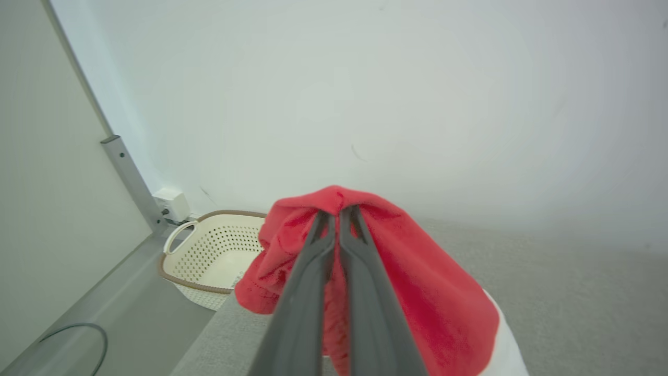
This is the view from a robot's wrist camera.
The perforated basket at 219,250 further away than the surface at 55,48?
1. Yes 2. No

1

